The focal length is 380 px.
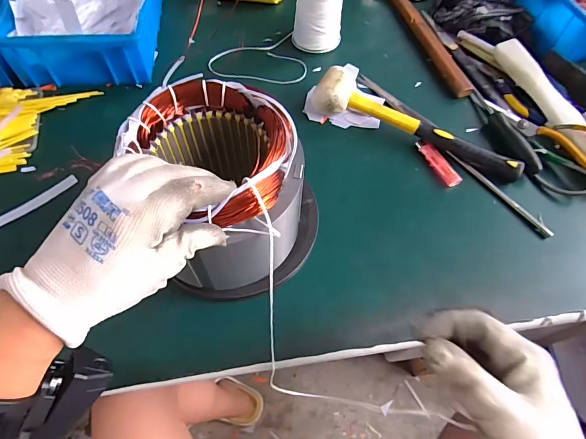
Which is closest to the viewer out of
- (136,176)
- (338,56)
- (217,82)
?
(136,176)

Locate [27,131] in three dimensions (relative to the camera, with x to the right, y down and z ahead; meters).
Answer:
(-0.364, -0.121, 0.503)

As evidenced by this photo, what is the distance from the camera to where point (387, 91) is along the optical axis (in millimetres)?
578

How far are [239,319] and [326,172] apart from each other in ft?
0.745

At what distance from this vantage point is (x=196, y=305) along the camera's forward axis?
37.8 cm

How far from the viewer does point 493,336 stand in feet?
0.824

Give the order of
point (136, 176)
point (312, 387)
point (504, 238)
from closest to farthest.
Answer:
point (136, 176) → point (504, 238) → point (312, 387)

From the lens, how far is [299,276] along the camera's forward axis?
423mm

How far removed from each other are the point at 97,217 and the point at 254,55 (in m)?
0.470

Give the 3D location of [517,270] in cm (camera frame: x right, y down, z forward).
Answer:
(26.3, 6.0, 44.8)

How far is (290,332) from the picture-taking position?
0.387 m

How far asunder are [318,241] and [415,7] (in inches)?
19.13

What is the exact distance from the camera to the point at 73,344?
226 mm

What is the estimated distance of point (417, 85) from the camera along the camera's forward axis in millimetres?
583

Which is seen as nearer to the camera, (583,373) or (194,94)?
(194,94)

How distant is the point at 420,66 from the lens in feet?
1.953

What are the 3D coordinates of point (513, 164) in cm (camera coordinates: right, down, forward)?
(27.9, -7.0, 48.1)

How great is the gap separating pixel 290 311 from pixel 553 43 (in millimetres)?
591

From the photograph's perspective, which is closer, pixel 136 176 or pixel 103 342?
pixel 136 176

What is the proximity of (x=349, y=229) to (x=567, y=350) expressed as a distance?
110.5 cm

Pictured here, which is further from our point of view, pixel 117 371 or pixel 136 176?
pixel 117 371

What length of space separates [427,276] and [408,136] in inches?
7.83

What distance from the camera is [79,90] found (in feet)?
1.791
